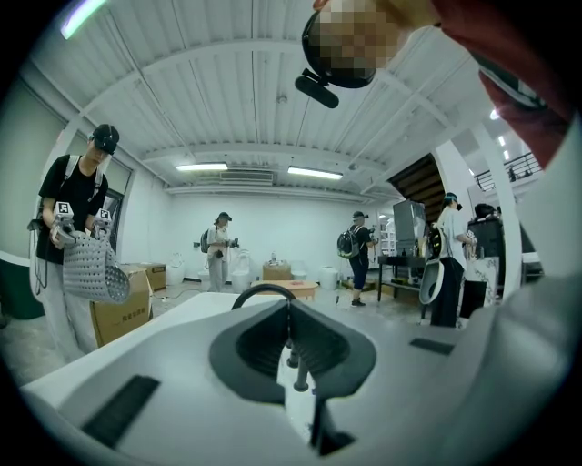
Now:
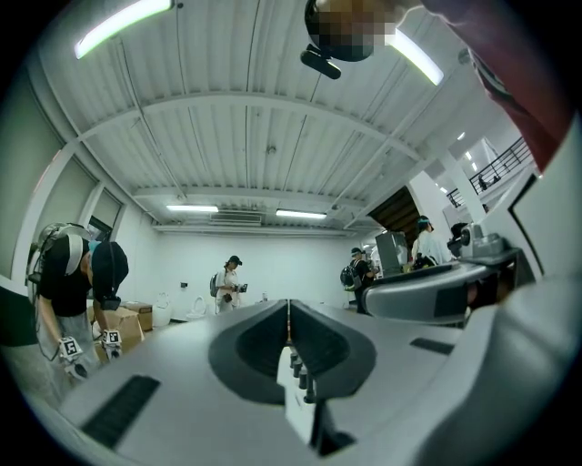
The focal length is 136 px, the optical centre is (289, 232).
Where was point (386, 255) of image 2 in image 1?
[401, 226]
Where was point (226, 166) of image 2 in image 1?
[234, 119]
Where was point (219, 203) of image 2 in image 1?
[229, 161]
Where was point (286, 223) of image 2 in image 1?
[300, 184]
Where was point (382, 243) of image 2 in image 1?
[399, 213]
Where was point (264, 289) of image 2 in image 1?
[273, 250]
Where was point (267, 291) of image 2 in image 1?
[277, 252]
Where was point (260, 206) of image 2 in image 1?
[272, 163]
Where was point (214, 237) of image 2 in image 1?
[225, 197]
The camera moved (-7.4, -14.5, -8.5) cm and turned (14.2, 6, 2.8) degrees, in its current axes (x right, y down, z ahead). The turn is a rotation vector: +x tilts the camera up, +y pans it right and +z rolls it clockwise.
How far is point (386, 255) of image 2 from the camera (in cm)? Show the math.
Same point in image 1: (401, 226)
Lens distortion: too large to triangulate
Depth ≈ 274.5 cm
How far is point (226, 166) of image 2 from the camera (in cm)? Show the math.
Same point in image 1: (234, 119)
Lens distortion: too large to triangulate
Depth ≈ 204.0 cm
